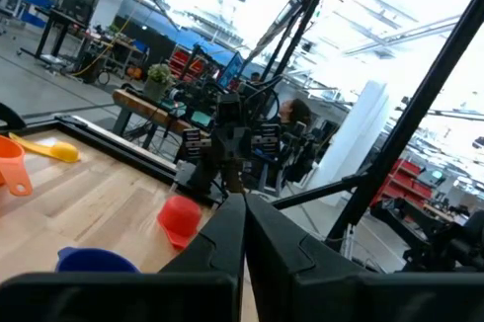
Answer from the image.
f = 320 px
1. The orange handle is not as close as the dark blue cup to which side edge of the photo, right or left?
right
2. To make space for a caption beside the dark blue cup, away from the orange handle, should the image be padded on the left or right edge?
right
